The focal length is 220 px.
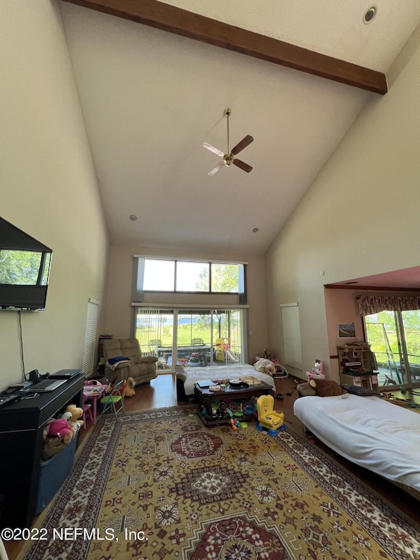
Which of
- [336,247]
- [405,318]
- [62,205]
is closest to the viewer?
[62,205]

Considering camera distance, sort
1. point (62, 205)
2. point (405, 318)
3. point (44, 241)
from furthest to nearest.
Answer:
1. point (405, 318)
2. point (62, 205)
3. point (44, 241)

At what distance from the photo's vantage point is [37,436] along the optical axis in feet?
5.46

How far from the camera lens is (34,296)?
86.7 inches

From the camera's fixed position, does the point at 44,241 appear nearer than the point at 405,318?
Yes

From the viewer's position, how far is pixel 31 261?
2143mm

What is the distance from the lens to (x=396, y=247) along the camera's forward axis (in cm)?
342

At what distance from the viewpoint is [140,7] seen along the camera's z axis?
252 centimetres

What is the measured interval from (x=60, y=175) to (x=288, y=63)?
3.44 metres

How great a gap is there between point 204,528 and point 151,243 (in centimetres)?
590

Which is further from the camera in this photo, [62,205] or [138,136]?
[138,136]

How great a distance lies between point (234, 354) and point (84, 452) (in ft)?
15.9

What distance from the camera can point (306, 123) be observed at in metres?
4.10

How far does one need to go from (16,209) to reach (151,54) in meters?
2.88

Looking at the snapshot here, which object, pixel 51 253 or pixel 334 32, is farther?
pixel 334 32

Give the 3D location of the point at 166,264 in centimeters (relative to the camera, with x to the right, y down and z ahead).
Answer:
(-133, -46, 674)

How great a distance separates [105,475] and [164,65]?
5133 millimetres

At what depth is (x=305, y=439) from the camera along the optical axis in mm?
2822

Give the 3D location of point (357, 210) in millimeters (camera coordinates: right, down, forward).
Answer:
(2726, -1287, 4090)

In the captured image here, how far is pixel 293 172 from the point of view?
494 centimetres

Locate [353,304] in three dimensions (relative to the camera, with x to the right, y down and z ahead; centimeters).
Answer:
(331, 58, 510)

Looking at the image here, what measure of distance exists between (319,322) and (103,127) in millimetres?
5677

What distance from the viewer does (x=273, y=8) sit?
2789mm
